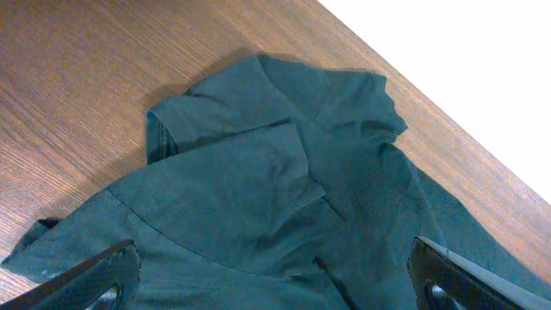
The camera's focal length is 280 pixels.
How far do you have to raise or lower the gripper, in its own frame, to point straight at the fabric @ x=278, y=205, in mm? Down by 137 mm.
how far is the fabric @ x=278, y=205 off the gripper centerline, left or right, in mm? Right by 3 mm.
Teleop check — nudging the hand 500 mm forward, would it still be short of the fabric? No.
